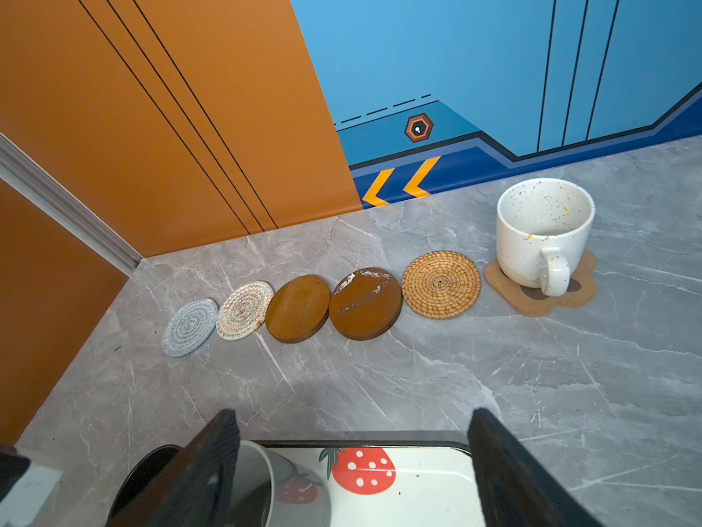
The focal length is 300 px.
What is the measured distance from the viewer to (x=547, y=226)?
36.8 centimetres

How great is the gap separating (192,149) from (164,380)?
0.374 metres

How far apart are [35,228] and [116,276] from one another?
6.91 inches

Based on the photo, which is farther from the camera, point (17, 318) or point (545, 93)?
point (17, 318)

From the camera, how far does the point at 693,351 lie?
276mm

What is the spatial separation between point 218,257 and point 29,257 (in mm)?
350

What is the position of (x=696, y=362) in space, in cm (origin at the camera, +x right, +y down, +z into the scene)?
(32.3, 8.6, 27.1)

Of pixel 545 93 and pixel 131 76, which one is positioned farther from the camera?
pixel 131 76

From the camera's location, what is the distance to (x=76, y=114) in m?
0.516

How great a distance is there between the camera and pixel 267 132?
51.2 cm

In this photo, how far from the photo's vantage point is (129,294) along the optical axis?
65.9 cm

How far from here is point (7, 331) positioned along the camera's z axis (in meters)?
0.549

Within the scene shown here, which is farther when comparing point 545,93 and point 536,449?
point 545,93

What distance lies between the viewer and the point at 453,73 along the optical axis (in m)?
0.422

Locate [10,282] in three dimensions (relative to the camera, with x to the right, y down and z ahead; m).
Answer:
(-0.630, 0.032, 0.562)

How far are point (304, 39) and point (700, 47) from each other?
1.746ft

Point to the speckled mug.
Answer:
(539,233)

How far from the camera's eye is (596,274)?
0.351 metres

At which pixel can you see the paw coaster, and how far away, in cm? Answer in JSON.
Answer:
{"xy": [535, 301], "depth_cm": 34.9}
